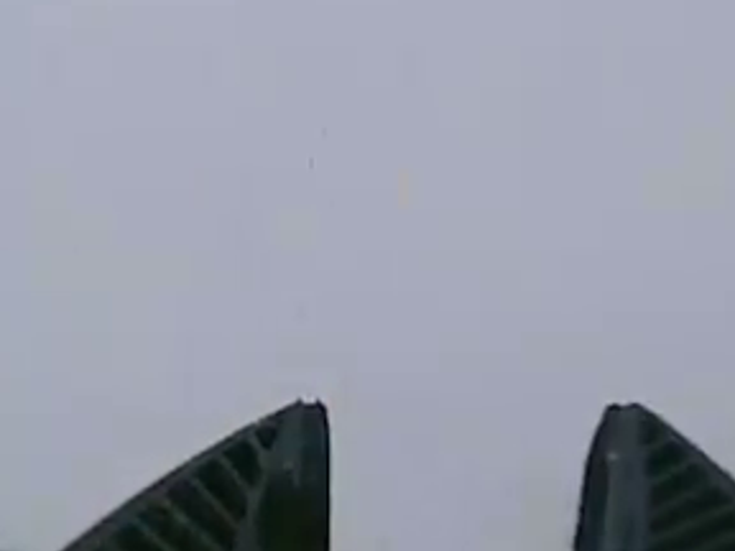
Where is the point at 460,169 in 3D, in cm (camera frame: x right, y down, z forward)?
(2.7, -3.1, 33.5)

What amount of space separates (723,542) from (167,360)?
321mm

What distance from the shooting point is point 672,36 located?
29.8 cm

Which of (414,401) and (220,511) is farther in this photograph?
(414,401)

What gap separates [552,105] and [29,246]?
0.189 metres

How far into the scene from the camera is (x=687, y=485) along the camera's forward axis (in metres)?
0.108

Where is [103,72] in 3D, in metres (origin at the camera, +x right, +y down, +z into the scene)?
(-0.081, -0.063, 0.357)

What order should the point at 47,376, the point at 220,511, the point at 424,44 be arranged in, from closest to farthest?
the point at 220,511 → the point at 424,44 → the point at 47,376

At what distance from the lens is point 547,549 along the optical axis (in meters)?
0.395

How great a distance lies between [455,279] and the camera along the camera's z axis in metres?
0.354

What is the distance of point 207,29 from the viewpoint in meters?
0.338

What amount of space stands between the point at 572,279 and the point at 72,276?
0.172 m

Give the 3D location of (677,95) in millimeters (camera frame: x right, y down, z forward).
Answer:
(84, -48, 305)

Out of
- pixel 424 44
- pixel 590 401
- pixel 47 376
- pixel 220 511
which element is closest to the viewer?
pixel 220 511

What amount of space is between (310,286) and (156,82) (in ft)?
0.262

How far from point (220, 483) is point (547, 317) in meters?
0.246

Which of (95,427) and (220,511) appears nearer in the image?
(220,511)

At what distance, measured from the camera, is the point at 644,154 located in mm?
316

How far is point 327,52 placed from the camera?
12.99 inches

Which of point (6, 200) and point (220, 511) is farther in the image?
point (6, 200)

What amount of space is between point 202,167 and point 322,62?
5.6 centimetres

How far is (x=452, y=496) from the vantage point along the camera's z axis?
0.396 meters

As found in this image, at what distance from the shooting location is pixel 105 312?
0.403 metres
